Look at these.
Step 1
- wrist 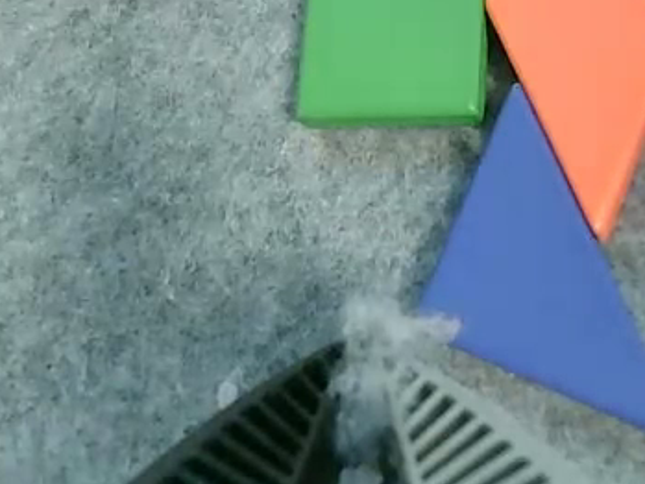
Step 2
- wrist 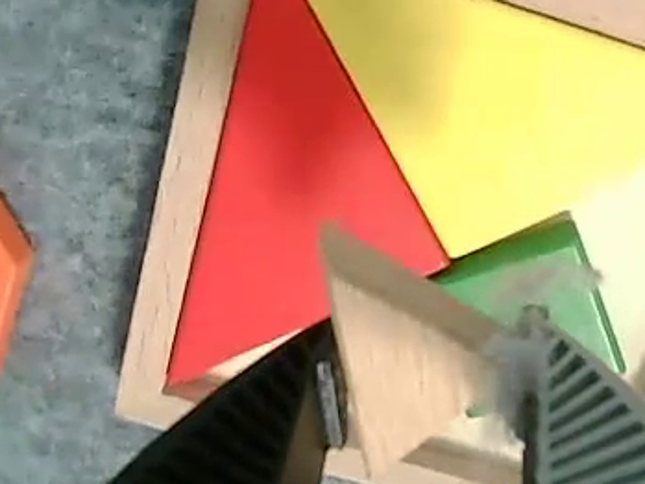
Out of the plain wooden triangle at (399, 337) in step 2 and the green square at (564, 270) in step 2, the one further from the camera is the green square.
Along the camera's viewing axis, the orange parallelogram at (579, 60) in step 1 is 140 millimetres out.
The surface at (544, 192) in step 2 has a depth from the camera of 158 millimetres.
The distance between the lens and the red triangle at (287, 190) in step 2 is 164 millimetres.
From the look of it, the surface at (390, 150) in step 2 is 158 millimetres from the camera.
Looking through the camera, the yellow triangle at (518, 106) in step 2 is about 151 millimetres away.
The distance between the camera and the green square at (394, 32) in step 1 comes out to 155 millimetres.
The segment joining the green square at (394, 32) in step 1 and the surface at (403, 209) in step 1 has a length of 33 millimetres.
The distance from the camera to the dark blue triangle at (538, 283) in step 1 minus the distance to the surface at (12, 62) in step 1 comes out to -70 millimetres.
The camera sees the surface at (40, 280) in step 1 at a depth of 191 millimetres.
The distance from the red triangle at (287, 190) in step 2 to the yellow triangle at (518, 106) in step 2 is 47 millimetres.
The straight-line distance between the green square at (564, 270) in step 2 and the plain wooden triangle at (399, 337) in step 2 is 61 millimetres.
